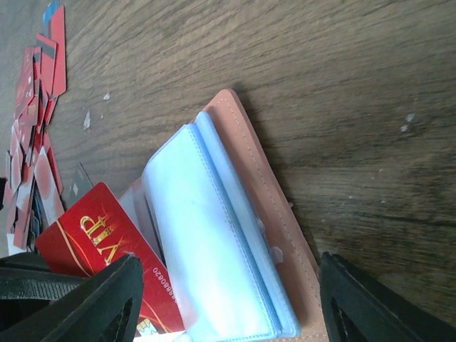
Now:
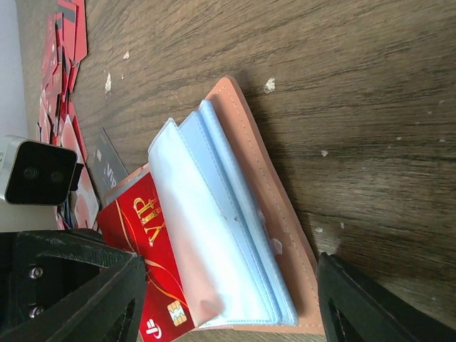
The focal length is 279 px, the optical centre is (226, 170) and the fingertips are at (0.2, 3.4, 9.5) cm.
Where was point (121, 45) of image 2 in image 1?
[101, 87]
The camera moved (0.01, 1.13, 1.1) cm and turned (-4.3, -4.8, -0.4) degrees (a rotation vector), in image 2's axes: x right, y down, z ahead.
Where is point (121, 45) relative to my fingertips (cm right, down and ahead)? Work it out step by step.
In image 1: (101, 87)
Lens distortion: small
Corrected for the turn = (101, 87) rotated by (4.3, 4.8, 0.4) degrees = (126, 66)
Disparity in y = 66 − 45 = 21 px
Pixels from centre = 66 − 170 = -104 px
Depth = (focal length × move down − pixels from centre × move ahead) ÷ disparity = (279 × 1.13 − (-104) × 1.1) ÷ 21 = (315.27 − (-114.4)) ÷ 21 = 429.67 ÷ 21 = 20.5 cm
Right of the camera = (x − centre x) × depth ÷ focal length = (121 − 226) × 20.5 ÷ 279 = -7.7 cm
Down from the camera = (y − centre y) × depth ÷ focal length = (45 − 170) × 20.5 ÷ 279 = -9.2 cm
Offset = (right, down, depth) − fingertips = (-7.7, -9.2, 20.5) − (0.2, 3.4, 9.5) = (-7.9, -12.6, 11.0) cm
Between the fingers? no
